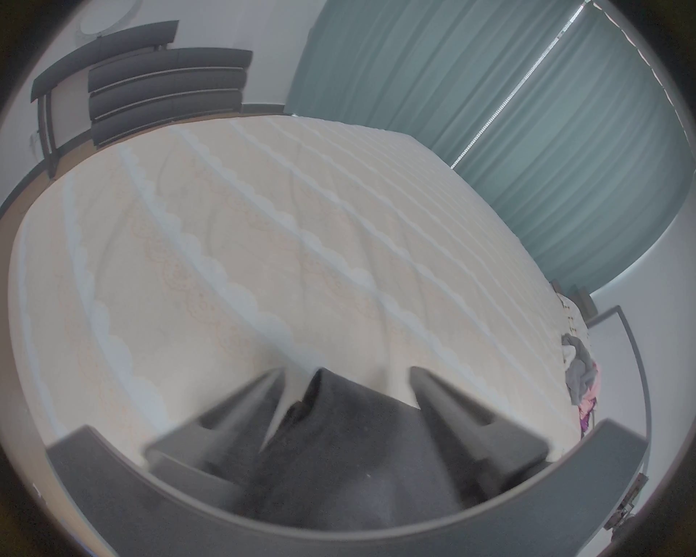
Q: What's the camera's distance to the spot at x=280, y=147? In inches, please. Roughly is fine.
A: 9 inches
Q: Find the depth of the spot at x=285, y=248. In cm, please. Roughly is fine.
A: 14 centimetres
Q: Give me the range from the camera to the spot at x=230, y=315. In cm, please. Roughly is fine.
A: 10 centimetres
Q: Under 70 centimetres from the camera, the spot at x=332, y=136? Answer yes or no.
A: yes
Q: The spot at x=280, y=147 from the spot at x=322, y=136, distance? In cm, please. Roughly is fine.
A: 13 centimetres
